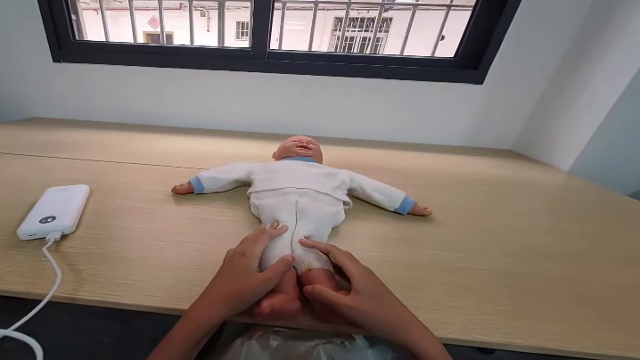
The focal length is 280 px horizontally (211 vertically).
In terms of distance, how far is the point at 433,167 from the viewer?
100.0cm

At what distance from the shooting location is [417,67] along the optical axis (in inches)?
40.40

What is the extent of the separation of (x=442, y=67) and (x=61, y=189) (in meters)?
1.159

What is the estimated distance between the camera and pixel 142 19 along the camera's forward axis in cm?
410.4

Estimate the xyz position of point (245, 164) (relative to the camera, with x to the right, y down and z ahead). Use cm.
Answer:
(-15.4, -4.2, 57.1)

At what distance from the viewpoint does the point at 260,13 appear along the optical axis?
74.4 centimetres

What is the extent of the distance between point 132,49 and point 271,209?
2.741 feet

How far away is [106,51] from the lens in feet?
2.357

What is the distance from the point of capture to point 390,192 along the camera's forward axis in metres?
0.585

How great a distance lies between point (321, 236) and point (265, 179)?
17.5cm

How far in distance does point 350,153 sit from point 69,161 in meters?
0.922

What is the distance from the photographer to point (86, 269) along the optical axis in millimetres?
341

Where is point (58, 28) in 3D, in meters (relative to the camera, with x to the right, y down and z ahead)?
(-0.835, -0.636, 0.659)

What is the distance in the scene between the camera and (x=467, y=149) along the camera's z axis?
113.9 cm

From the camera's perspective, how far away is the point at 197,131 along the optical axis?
3.722 ft

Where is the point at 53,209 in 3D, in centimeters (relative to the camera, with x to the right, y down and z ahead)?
(-42.1, 7.0, 38.9)
